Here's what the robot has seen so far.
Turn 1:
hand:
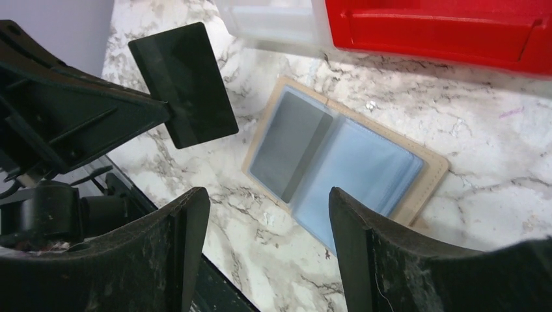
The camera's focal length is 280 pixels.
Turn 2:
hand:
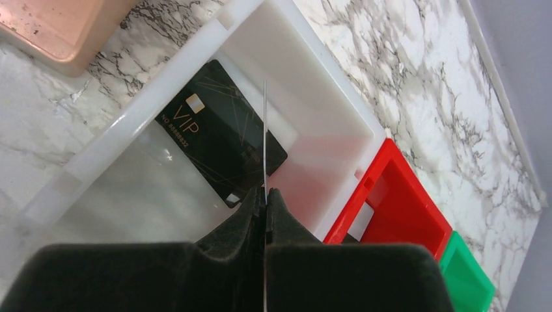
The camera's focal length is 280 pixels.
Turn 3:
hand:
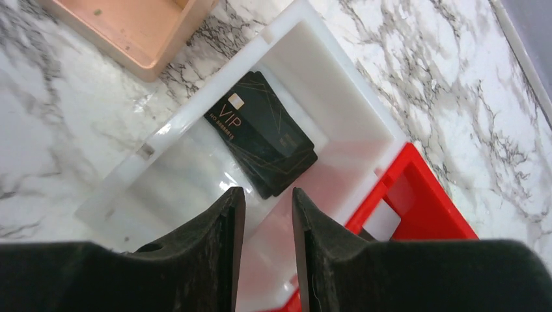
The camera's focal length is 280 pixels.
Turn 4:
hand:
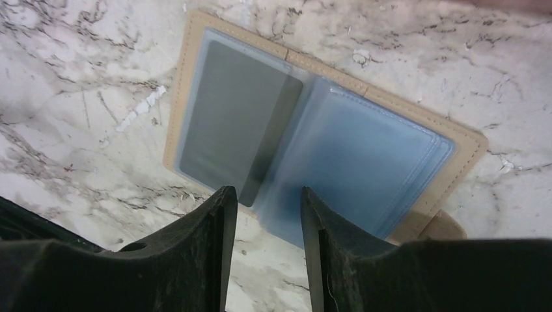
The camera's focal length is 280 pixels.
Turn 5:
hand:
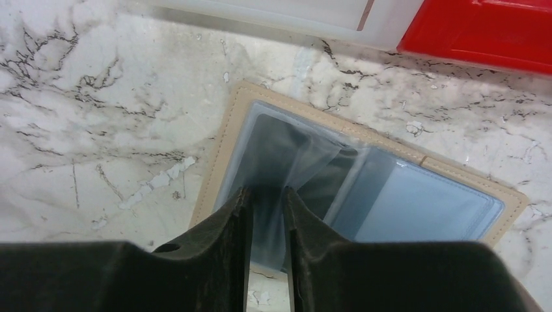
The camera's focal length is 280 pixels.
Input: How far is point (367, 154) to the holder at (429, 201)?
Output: I'd say 0.043m.
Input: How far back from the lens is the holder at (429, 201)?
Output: 0.150m from the camera.
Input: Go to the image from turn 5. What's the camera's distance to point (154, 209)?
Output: Roughly 0.171m from the viewpoint.
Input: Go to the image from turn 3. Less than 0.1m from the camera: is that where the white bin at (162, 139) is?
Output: No.
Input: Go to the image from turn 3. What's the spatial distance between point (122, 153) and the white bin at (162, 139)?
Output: approx 0.082m
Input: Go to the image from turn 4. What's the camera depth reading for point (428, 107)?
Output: Its depth is about 0.129m.
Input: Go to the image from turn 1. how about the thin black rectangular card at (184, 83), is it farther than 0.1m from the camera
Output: Yes.
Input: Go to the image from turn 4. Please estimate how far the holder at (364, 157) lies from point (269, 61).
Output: Just about 0.070m.
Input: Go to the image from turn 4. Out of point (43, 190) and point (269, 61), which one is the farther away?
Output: Point (43, 190) is deeper.
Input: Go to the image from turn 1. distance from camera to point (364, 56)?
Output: Close to 0.215m.
